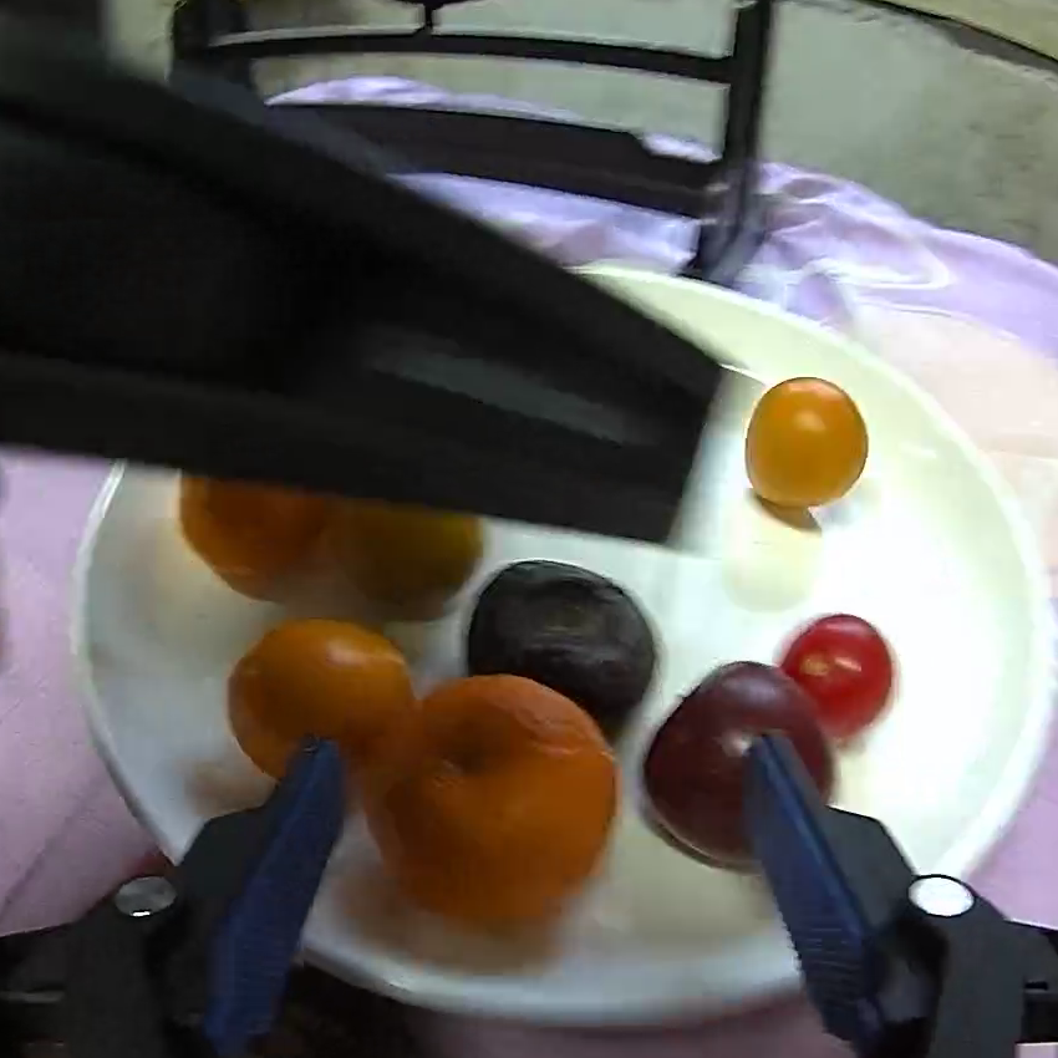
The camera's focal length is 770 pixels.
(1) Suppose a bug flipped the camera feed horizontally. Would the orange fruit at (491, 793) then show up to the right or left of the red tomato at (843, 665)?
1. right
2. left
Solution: 1. right
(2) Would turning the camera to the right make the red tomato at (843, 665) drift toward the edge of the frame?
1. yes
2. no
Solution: 2. no
